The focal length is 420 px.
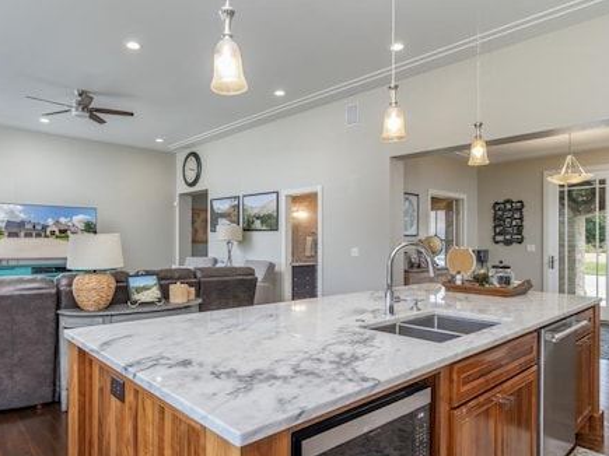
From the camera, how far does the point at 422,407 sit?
1376mm

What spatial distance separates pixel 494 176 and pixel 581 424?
227 inches

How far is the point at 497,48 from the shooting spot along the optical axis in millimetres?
4203

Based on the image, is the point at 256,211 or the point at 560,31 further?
the point at 256,211

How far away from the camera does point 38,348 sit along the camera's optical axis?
2.94 meters

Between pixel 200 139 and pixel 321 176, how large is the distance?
9.51 feet

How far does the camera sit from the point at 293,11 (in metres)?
3.50

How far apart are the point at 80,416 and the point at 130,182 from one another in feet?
23.4

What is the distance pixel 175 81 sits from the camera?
194 inches

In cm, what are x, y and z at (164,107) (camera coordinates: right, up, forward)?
(-198, 168, 582)

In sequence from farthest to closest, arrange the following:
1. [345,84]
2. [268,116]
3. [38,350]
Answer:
[268,116] → [345,84] → [38,350]

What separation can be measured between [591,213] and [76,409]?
758 centimetres

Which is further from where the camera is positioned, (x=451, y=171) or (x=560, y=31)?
(x=451, y=171)

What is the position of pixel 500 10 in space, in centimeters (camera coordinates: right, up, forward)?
(156, 174, 357)

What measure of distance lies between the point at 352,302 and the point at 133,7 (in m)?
2.91

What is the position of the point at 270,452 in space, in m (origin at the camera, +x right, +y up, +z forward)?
(-0.08, -0.49, 0.89)

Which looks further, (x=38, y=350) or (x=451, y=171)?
(x=451, y=171)

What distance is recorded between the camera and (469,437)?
1556 mm

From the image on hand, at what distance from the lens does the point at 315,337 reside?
162 cm

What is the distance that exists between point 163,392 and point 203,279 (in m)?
3.16

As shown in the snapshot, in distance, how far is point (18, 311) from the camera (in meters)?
2.89

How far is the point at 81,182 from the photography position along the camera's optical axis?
7344mm

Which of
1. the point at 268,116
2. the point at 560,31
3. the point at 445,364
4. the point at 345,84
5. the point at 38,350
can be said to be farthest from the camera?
the point at 268,116
